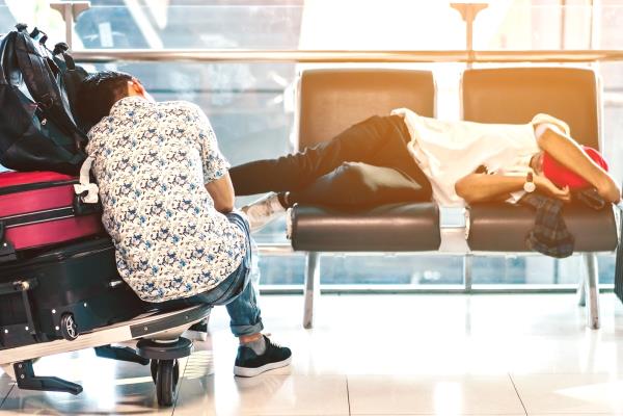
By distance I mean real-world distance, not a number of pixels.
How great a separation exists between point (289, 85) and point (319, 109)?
0.87 m

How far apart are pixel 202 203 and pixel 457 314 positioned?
2.17m

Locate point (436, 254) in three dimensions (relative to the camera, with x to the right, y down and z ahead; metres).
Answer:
(0.44, 0.16, 5.40)

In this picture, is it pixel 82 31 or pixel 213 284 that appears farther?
pixel 82 31

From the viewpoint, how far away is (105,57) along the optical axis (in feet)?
20.3

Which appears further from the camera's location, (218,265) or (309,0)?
(309,0)

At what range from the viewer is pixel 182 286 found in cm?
383

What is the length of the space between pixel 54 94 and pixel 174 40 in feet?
13.4

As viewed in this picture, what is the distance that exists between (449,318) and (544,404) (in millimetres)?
1572

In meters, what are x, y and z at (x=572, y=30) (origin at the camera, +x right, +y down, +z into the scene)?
(1.14, -0.77, 6.77)

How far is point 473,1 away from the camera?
253 inches

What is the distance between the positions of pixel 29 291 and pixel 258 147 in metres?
3.44

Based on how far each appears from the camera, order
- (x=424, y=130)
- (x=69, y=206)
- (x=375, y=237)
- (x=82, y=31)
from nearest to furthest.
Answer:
1. (x=69, y=206)
2. (x=375, y=237)
3. (x=424, y=130)
4. (x=82, y=31)

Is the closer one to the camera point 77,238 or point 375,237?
point 77,238

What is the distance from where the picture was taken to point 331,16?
283 inches

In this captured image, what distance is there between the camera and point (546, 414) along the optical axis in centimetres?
400

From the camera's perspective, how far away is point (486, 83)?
241 inches

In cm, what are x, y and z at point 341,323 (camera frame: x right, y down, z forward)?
(11, 42, 559)

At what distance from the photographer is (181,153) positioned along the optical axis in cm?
379

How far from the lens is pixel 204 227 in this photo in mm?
3828

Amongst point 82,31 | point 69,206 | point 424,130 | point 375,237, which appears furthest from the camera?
point 82,31

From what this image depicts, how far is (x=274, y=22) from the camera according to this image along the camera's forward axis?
7.26 meters

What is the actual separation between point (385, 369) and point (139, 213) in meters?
1.19
